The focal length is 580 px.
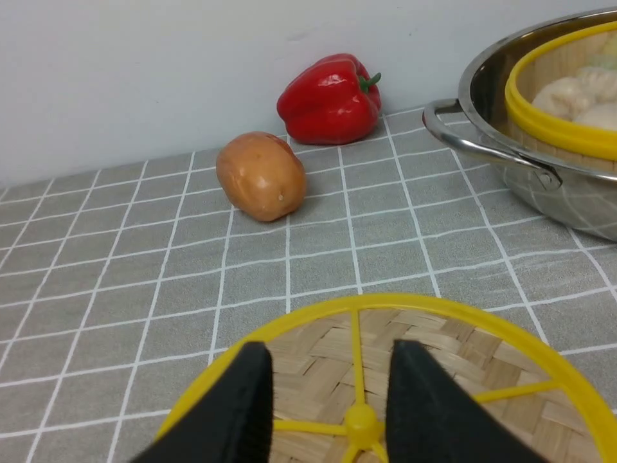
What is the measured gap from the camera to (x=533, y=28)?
447 mm

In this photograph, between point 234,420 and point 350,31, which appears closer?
point 234,420

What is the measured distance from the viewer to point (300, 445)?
255mm

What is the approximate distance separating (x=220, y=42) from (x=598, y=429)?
39.1 cm

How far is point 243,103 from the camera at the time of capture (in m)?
0.515

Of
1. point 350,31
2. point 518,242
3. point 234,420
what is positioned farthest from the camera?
point 350,31

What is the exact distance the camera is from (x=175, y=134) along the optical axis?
52.6 centimetres

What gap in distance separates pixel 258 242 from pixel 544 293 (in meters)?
0.186

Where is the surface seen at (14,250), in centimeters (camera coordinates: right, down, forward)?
(-22.1, 1.4, 44.2)

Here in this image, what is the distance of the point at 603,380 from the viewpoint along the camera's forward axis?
26.8 cm

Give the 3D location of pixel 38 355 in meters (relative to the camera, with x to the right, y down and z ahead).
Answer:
(-0.160, 0.073, 0.347)

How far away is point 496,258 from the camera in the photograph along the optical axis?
1.136 feet

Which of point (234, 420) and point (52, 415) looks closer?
point (234, 420)

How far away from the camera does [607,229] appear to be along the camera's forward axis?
0.326 meters

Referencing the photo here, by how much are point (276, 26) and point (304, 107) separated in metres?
0.069

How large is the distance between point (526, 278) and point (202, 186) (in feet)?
0.862

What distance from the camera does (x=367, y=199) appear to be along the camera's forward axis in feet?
1.374
